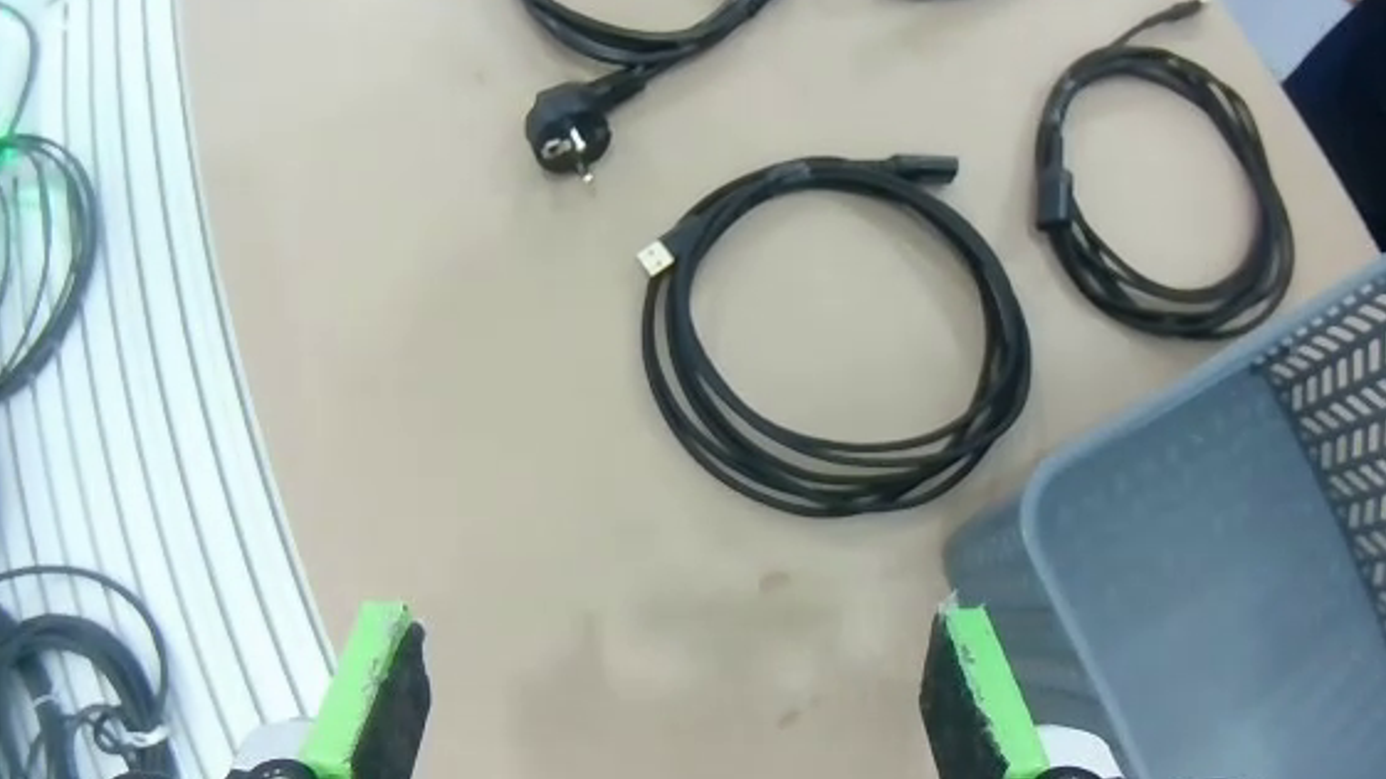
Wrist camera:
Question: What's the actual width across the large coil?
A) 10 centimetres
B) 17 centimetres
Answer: B

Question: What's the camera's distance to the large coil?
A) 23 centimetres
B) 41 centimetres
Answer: B

